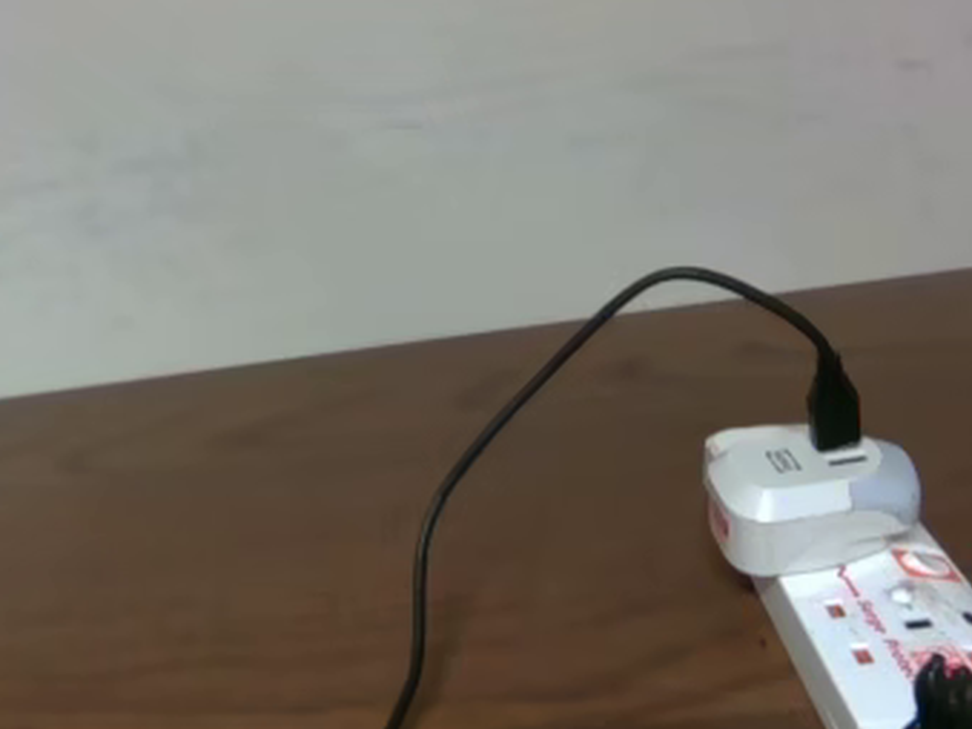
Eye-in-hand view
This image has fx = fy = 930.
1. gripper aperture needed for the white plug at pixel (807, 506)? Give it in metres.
about 0.050 metres
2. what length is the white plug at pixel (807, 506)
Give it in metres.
about 0.070 metres
